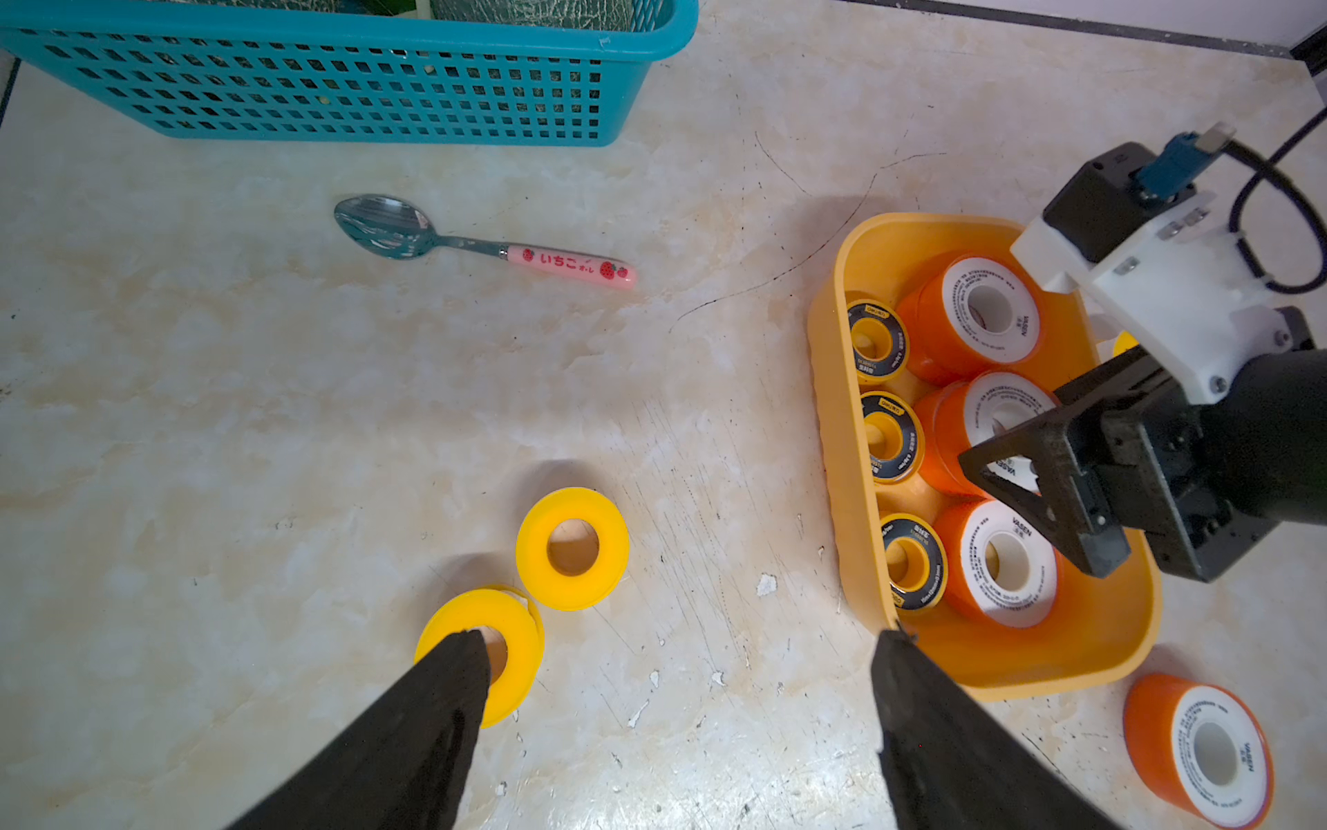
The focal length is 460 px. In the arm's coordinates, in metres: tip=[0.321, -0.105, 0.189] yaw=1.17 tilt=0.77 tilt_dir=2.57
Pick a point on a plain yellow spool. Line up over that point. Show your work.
Plain yellow spool: pixel (569, 592)
Going straight down, the gripper lands at: (620, 587)
Gap right in the image ≈ -0.026 m
Gap up in the image ≈ 0.001 m
Image right, in the arm's axes = (cos(yaw), sin(yaw)) = (cos(1.17), sin(1.17)) = (0.390, 0.921)
Image up, in the arm's axes = (-sin(yaw), cos(yaw)) = (-0.921, 0.390)
Move = gap right × image right + gap up × image up = -0.026 × (0.390, 0.921) + 0.001 × (-0.921, 0.390) = (-0.011, -0.024) m
Goal = tip + move = (0.321, -0.105) + (-0.011, -0.024) = (0.310, -0.129) m
Length of the move = √((-0.011)² + (-0.024)²) = 0.026 m
Lined up to begin with (within 0.02 m)? 0.026 ≥ 0.02, so no
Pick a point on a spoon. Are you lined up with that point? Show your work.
Spoon: pixel (384, 223)
Going straight down, the gripper lands at: (620, 587)
Gap right in the image ≈ -0.143 m
Gap up in the image ≈ 0.190 m
Image right, in the arm's axes = (cos(yaw), sin(yaw)) = (cos(1.17), sin(1.17)) = (0.390, 0.921)
Image up, in the arm's axes = (-sin(yaw), cos(yaw)) = (-0.921, 0.390)
Move = gap right × image right + gap up × image up = -0.143 × (0.390, 0.921) + 0.190 × (-0.921, 0.390) = (-0.231, -0.058) m
Goal = tip + move = (0.321, -0.105) + (-0.231, -0.058) = (0.090, -0.163) m
Length of the move = √((-0.231)² + (-0.058)²) = 0.238 m
Lined up (within 0.02 m)? 0.238 ≥ 0.02, so no
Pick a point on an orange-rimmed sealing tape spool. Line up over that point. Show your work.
Orange-rimmed sealing tape spool: pixel (970, 315)
Going straight down, the gripper lands at: (620, 587)
Gap right in the image ≈ 0.205 m
Gap up in the image ≈ 0.144 m
Image right, in the arm's axes = (cos(yaw), sin(yaw)) = (cos(1.17), sin(1.17)) = (0.390, 0.921)
Image up, in the arm's axes = (-sin(yaw), cos(yaw)) = (-0.921, 0.390)
Move = gap right × image right + gap up × image up = 0.205 × (0.390, 0.921) + 0.144 × (-0.921, 0.390) = (-0.053, 0.245) m
Goal = tip + move = (0.321, -0.105) + (-0.053, 0.245) = (0.268, 0.140) m
Length of the move = √((-0.053)² + 0.245²) = 0.251 m
Lined up to begin with (within 0.02 m)? 0.251 ≥ 0.02, so no
